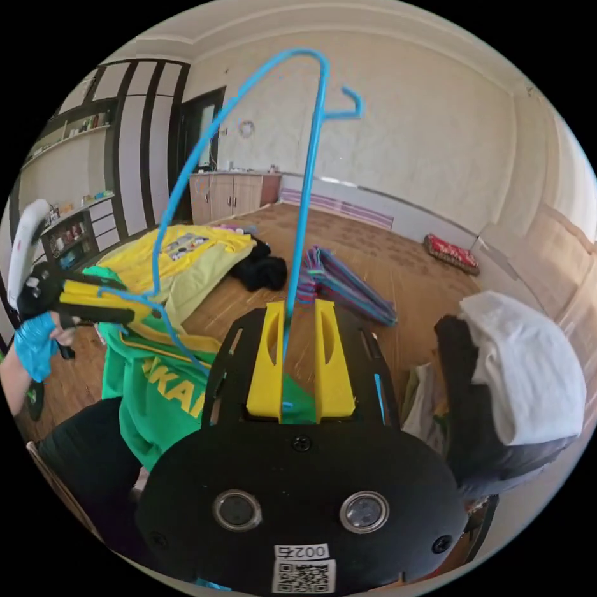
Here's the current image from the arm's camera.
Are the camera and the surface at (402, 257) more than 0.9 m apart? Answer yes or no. Yes.
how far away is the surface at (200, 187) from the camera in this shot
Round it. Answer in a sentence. The camera is 1.8 m from the surface at (200, 187).
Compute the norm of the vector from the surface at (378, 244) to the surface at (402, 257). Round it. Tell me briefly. About 0.2 m.
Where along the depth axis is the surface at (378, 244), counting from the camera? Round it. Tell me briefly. 1.2 m.
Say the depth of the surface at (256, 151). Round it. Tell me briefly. Approximately 1.7 m.
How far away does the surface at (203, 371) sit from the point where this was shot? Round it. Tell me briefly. 0.3 m from the camera.
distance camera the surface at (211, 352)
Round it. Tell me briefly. Around 0.3 m.
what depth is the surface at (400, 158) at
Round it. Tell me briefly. Roughly 1.3 m.
